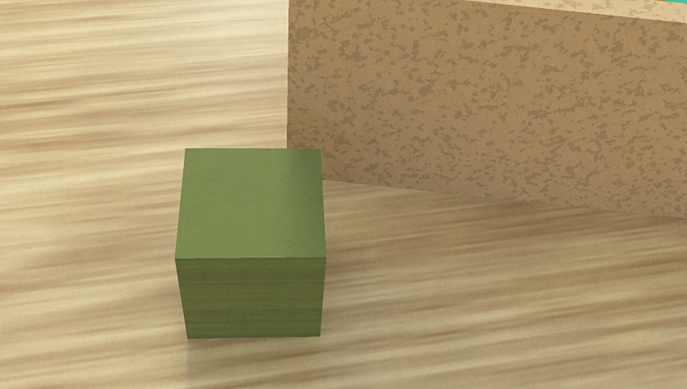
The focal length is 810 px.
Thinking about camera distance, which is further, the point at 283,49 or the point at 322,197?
the point at 283,49

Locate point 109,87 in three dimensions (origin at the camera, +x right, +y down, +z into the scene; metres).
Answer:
(-0.083, -0.038, 0.289)

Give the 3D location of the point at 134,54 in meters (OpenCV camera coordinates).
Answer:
(-0.078, -0.052, 0.301)

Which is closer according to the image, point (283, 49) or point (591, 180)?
point (591, 180)

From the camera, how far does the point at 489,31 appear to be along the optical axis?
216 millimetres

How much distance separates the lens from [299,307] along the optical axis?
21.5 cm

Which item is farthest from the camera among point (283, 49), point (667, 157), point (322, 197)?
point (283, 49)

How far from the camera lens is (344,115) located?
24.3cm

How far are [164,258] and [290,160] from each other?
2.09 inches

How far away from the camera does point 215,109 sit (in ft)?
0.933

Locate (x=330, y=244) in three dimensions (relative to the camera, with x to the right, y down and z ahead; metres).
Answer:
(-0.004, 0.015, 0.249)

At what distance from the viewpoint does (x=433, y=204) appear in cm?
26.2

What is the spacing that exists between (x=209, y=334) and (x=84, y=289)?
0.132 feet

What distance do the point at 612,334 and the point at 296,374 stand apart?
92mm

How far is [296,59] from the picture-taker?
0.751 ft

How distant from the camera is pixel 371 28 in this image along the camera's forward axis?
21.9 cm

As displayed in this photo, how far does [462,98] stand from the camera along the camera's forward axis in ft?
0.769

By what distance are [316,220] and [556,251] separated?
0.287ft

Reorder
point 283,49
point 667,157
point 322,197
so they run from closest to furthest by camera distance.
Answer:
point 322,197 < point 667,157 < point 283,49

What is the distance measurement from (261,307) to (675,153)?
0.433 feet

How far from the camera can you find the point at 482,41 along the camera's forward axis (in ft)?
0.717

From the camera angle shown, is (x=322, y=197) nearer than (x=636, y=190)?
Yes

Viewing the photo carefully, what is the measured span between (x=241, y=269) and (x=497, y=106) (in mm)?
90
